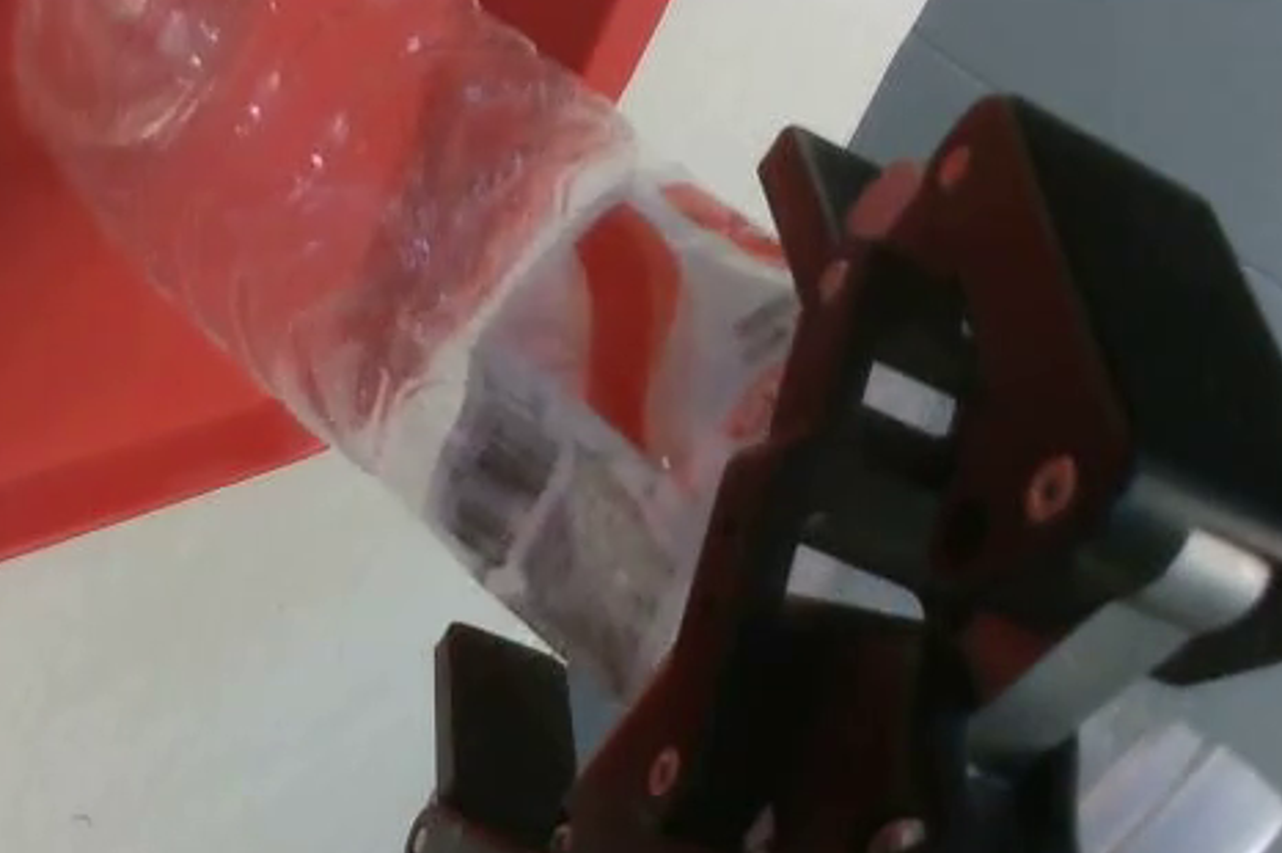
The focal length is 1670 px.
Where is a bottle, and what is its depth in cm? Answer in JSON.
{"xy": [394, 207], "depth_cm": 23.9}
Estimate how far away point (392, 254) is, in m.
0.24
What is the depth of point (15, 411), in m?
0.35
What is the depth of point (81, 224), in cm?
32.3
